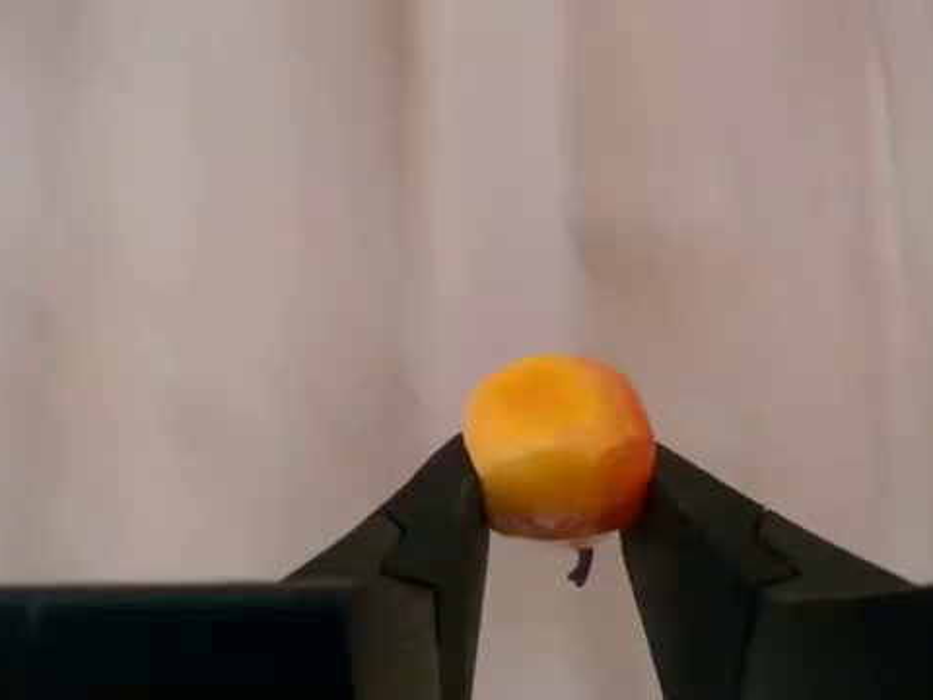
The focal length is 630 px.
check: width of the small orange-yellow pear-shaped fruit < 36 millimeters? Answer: Yes
